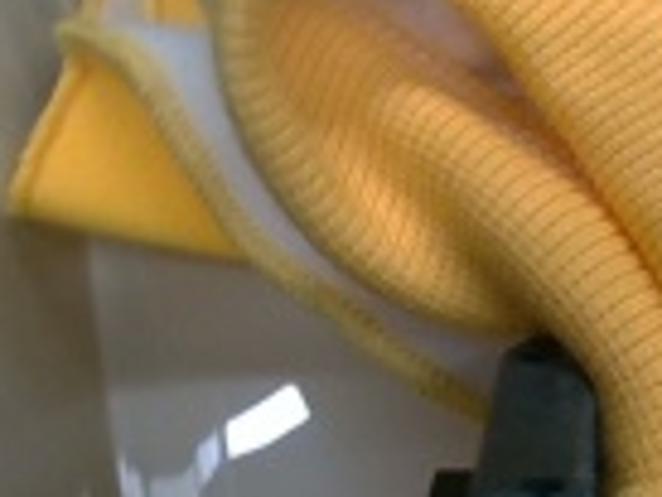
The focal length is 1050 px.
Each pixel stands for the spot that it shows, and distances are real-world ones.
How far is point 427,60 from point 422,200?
13mm

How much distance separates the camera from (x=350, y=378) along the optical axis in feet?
0.613

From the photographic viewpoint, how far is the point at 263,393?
0.188m

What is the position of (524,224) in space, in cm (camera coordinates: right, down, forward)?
(1.7, -0.2, 9.3)

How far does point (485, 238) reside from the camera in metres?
0.095

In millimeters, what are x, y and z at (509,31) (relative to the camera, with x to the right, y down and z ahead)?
(15, -19, 92)

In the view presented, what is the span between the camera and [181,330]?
195 millimetres

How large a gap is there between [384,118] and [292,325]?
0.322ft

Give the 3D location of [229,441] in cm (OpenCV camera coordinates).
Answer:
(-1.7, 3.3, 18.5)

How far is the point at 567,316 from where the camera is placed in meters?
0.092

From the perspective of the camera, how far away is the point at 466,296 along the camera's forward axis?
3.90 inches

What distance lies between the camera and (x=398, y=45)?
100mm

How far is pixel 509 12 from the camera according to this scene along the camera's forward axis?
0.092 m

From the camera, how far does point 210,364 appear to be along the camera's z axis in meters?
0.191
